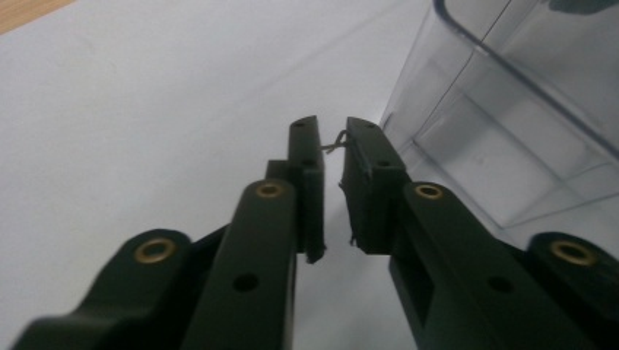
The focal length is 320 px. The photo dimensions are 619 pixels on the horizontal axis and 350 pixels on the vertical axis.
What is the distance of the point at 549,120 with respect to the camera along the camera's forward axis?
16.1 centimetres

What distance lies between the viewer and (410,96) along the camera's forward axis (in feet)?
0.541

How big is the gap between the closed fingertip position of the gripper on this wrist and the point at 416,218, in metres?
0.046

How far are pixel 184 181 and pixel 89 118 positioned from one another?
2.46 inches

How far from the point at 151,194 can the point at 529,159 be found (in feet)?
0.591

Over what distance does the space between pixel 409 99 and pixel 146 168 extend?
0.442 ft

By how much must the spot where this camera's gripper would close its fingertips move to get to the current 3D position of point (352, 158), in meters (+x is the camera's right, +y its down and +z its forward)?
(0.008, 0.000, -0.012)

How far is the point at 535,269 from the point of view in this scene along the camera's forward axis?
61 millimetres

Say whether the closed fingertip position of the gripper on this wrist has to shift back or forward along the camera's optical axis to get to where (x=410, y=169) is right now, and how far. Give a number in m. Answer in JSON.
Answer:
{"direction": "forward", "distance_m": 0.042}

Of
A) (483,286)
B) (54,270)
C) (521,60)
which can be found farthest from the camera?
(521,60)

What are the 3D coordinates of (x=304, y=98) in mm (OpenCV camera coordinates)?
(-3, -40, 164)

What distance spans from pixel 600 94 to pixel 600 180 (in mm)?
51

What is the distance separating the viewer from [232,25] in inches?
7.14

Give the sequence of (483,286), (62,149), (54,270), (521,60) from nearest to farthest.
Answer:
(483,286) < (54,270) < (62,149) < (521,60)

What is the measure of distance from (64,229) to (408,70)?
18.3 centimetres

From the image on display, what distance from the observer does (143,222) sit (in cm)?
14.0

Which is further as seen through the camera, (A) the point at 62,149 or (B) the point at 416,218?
(A) the point at 62,149

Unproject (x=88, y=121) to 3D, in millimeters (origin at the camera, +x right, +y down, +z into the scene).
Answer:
(-111, -27, 158)

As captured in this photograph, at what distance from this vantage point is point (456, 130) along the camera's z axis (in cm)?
15.8

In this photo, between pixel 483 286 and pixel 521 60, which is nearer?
pixel 483 286

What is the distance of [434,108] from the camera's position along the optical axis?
0.162m

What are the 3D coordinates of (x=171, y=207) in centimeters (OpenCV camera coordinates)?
(-6.2, 1.5, 14.2)

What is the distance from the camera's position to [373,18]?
0.185 m

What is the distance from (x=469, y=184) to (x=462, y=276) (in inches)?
4.24

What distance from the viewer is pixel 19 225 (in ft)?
0.456

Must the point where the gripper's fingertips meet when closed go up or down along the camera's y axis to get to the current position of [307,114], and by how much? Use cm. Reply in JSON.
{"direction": "up", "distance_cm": 2.6}

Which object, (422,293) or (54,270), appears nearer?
(422,293)
